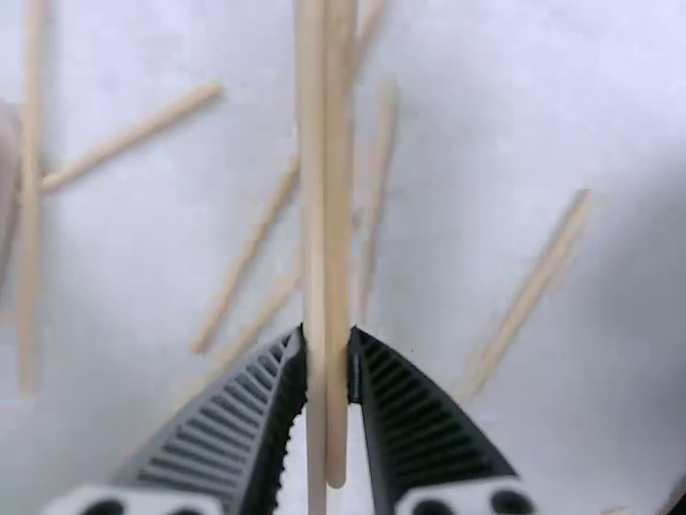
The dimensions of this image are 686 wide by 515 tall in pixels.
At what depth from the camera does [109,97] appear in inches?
7.10

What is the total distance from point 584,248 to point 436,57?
87mm

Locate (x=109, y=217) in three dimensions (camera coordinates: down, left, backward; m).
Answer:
(-0.017, 0.094, -0.195)

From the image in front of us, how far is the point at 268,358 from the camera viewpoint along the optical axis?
112 mm

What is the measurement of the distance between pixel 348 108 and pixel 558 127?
73mm

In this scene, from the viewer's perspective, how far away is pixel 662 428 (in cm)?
19.3

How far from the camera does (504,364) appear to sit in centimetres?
19.4

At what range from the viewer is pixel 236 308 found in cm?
20.0

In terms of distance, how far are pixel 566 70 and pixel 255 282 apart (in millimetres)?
136

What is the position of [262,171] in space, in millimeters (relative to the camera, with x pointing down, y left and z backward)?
(-33, 31, -183)

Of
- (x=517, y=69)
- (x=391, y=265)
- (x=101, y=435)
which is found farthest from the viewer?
(x=101, y=435)

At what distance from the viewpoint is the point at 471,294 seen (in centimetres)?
18.8

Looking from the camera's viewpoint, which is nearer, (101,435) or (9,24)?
(9,24)

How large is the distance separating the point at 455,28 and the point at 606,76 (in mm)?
53

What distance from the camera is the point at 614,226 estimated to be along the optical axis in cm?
17.5

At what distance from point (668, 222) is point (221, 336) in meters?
0.176

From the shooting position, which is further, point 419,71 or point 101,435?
point 101,435

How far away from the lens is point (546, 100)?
0.166 metres

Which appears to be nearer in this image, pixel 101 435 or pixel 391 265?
pixel 391 265

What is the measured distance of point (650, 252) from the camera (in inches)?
6.92

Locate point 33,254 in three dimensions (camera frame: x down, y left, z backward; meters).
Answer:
(-0.002, 0.128, -0.200)

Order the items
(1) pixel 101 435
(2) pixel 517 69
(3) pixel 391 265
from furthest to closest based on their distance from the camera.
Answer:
1. (1) pixel 101 435
2. (3) pixel 391 265
3. (2) pixel 517 69

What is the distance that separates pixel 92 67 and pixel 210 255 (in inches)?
3.18
